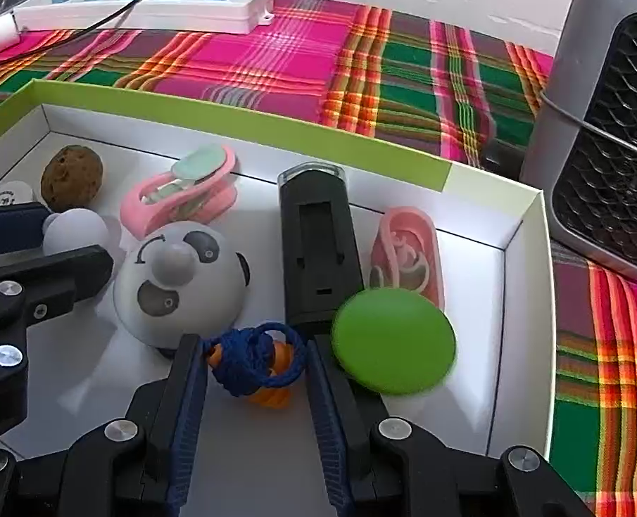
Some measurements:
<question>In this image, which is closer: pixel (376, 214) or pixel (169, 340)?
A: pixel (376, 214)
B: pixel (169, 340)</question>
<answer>B</answer>
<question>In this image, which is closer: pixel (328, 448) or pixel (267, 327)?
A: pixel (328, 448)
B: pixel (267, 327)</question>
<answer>A</answer>
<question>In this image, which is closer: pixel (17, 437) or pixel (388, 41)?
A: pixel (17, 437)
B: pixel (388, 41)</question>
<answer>A</answer>
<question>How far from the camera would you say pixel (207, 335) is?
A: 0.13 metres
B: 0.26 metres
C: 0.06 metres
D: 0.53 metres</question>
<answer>A</answer>
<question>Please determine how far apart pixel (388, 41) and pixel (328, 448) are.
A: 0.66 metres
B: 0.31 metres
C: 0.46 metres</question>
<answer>B</answer>
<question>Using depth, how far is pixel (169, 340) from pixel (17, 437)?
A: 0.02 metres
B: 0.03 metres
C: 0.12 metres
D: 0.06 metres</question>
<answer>D</answer>
